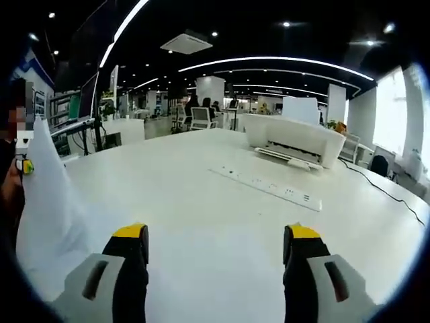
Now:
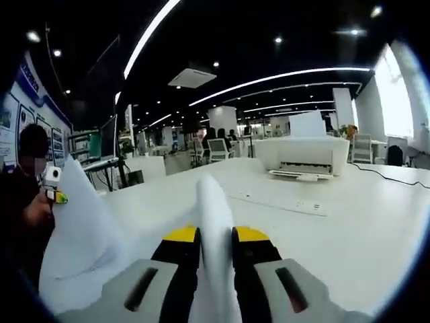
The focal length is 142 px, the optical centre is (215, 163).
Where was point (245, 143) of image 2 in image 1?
[229, 116]
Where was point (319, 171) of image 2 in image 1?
[307, 158]
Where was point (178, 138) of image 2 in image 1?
[161, 103]
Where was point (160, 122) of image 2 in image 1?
[145, 85]
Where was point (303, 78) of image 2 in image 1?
[301, 66]
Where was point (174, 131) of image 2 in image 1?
[158, 95]
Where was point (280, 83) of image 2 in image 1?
[277, 65]
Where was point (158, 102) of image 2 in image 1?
[147, 65]
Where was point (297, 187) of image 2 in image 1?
[285, 171]
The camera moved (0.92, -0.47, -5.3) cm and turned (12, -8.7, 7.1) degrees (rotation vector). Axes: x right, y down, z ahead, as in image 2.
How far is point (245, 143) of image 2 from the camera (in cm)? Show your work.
Match in image 1: (229, 116)
Lens distortion: small
With the camera's turn undone = (229, 116) rotated by (-12, 8.7, -7.1) degrees = (246, 144)
Parallax in x = 246 − 245 = 1 px, too small to triangulate
Depth by eye ≈ 365.7 cm
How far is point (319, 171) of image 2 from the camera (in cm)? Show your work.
Match in image 1: (307, 158)
Lens distortion: too large to triangulate
Depth by eye ≈ 46.7 cm
